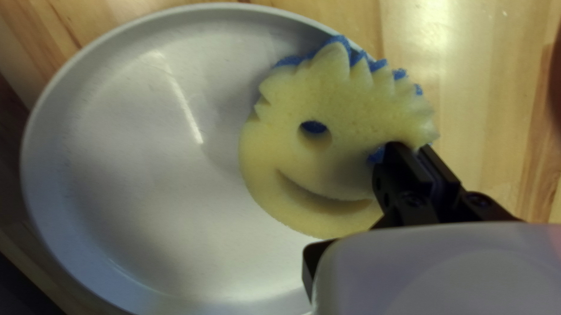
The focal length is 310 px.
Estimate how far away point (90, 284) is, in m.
0.219
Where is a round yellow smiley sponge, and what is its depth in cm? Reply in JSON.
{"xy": [315, 174], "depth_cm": 16.2}
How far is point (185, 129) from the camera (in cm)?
19.5
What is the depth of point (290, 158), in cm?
15.9
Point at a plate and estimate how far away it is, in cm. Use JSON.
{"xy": [134, 169], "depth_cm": 20.3}
